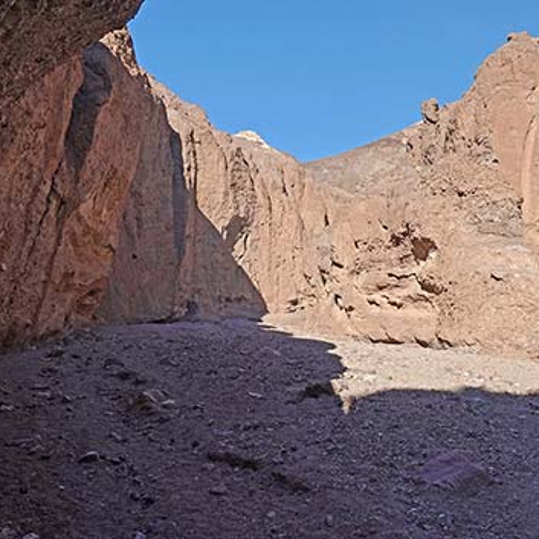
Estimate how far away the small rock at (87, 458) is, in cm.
386.3
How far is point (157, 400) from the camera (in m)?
5.141
